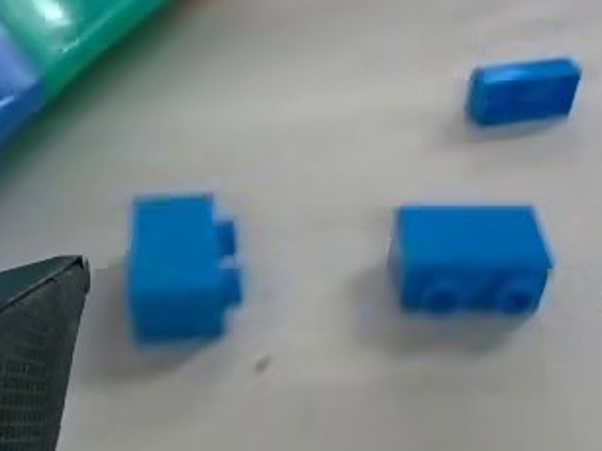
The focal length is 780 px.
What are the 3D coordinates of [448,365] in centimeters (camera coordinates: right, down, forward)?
(3.0, 2.9, 16.0)

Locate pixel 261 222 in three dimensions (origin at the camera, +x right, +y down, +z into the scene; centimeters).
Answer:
(-1.0, -0.1, 19.3)

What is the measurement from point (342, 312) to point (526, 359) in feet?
0.132

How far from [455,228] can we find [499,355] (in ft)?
0.095

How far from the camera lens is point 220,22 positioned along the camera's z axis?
0.899 feet

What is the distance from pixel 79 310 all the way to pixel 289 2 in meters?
0.209

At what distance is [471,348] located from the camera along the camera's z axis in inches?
6.46

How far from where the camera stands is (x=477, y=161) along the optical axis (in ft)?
0.704

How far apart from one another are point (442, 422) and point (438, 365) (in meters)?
0.014

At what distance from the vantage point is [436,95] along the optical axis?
241mm

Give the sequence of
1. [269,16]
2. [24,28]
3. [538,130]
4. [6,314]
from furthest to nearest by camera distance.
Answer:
[269,16]
[538,130]
[24,28]
[6,314]

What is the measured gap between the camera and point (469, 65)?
255 mm

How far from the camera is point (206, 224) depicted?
16.9cm

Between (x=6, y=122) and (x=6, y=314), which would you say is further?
(x=6, y=122)

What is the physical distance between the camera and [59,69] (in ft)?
0.622

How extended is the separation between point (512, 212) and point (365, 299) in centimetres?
3.8

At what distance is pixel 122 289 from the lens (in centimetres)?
17.4

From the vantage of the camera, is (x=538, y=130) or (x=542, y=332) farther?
(x=538, y=130)

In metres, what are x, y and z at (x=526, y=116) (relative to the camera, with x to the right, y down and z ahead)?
(0.066, -0.032, 0.229)

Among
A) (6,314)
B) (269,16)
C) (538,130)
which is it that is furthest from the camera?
(269,16)

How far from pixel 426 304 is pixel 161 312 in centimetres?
5.6

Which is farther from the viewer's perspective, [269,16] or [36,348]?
[269,16]

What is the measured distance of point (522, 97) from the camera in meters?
0.224
